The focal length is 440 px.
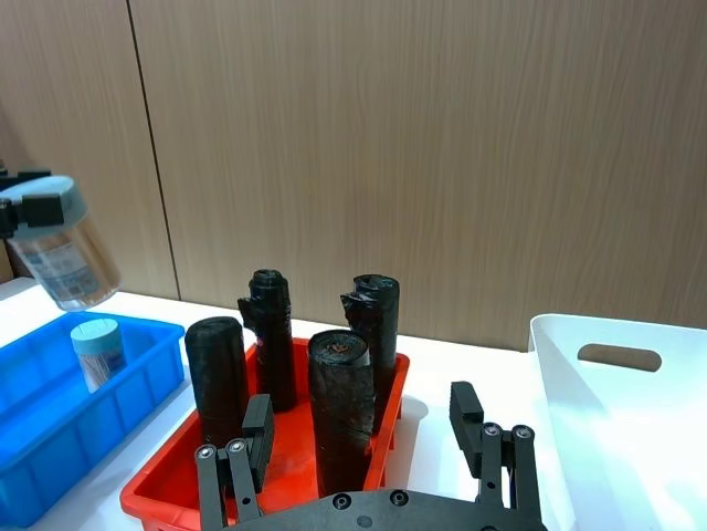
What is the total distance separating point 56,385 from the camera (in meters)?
0.535

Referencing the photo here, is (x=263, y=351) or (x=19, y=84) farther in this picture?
(x=19, y=84)

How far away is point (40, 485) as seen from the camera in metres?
0.362

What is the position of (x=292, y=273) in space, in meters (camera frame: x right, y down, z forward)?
(-0.093, 0.012, 0.678)

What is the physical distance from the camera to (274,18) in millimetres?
549

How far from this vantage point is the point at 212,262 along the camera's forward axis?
716 mm

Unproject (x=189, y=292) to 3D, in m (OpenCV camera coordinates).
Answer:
(-0.281, 0.046, 0.753)

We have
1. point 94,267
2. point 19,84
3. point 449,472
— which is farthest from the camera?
point 19,84

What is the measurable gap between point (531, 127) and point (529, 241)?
0.140m

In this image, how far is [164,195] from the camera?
69.7 centimetres

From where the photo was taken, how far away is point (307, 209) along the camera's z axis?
63.1 centimetres

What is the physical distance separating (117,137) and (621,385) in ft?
2.529

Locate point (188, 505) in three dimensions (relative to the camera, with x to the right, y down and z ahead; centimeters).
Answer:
(-14.0, 20.5, 37.0)

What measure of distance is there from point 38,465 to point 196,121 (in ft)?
1.539

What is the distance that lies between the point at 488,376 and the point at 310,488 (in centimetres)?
27.5

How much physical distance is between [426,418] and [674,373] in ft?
0.848

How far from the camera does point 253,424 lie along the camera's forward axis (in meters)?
0.144

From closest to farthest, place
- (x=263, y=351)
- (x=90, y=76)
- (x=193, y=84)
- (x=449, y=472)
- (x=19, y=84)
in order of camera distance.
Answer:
(x=449, y=472) → (x=263, y=351) → (x=193, y=84) → (x=90, y=76) → (x=19, y=84)

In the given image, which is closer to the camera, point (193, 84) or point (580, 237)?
point (580, 237)

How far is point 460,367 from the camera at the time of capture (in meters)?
0.578

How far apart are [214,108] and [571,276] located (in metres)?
0.535

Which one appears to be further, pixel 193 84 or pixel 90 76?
pixel 90 76

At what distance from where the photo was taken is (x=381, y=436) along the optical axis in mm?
362
